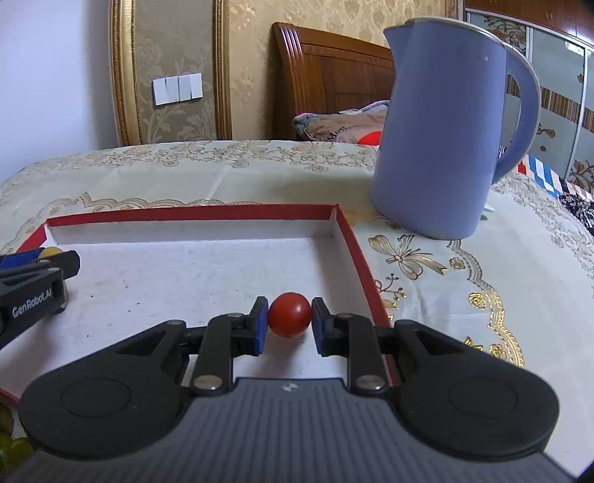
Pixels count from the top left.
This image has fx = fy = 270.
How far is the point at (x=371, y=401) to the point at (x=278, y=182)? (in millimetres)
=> 332 millimetres
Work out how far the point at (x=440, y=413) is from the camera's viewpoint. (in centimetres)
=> 4.1 centimetres
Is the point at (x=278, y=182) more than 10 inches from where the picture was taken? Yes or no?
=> Yes
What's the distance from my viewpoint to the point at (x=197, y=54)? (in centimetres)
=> 75.9 centimetres
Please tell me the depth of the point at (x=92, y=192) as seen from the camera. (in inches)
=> 13.2 inches
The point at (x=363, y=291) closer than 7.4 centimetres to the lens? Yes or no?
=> No
